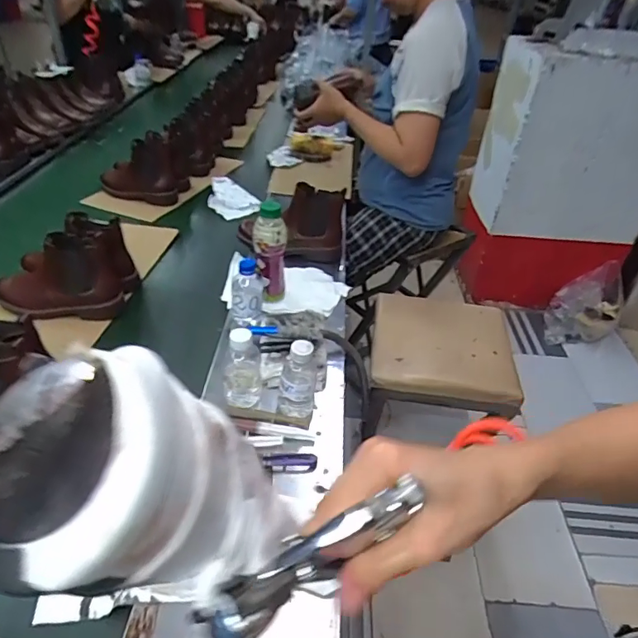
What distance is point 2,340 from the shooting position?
68.1 cm

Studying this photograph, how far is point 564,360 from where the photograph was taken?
2271 mm

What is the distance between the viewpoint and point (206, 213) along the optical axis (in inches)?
54.40

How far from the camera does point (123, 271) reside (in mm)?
1003

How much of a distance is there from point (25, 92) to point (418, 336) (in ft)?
5.490

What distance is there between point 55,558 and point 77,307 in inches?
35.66

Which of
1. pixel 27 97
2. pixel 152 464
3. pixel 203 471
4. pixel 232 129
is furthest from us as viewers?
pixel 232 129

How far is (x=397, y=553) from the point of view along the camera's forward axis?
0.242 m

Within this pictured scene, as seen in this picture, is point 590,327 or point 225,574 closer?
point 225,574

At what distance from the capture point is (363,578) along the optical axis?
238mm

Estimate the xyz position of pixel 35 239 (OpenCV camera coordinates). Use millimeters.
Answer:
(-675, -189, 1126)

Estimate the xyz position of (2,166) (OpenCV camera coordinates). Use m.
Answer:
(-0.926, -0.446, 1.387)

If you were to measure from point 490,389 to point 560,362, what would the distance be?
158.8 cm

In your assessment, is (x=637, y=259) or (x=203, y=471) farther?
(x=637, y=259)

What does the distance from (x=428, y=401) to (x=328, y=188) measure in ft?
3.570

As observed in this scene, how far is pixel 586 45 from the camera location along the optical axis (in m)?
1.745

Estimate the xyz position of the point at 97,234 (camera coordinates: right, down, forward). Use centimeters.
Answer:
(-42.6, -16.3, 91.0)

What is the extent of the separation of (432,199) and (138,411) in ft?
4.207

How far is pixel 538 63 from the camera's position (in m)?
1.847

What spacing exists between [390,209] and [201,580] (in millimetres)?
1215

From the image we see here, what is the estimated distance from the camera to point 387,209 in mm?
1325

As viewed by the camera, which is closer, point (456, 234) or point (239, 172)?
point (456, 234)

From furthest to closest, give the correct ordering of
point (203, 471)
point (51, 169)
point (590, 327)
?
point (590, 327) > point (51, 169) > point (203, 471)
